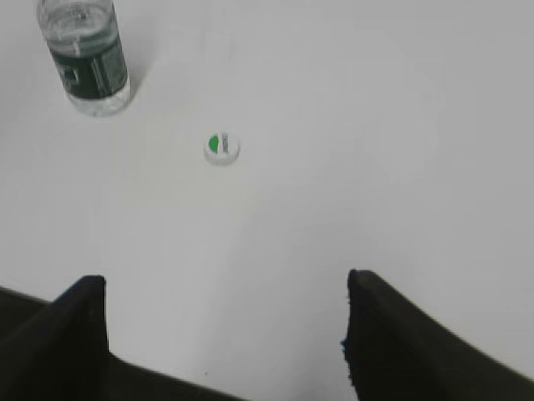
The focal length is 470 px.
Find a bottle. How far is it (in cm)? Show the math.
Position in the image: (79, 28)
Edges: (55, 61), (121, 47)
Span in the image = sqrt((121 - 55)^2 + (61 - 47)^2) = 67 px
Actual span ≈ 5.3 cm
Depth = focal length * actual span / span in the image = 470 * 5.3 / 67 = 37.2 cm
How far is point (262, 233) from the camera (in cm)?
38.3
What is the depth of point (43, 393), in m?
0.08
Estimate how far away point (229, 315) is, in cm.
34.9
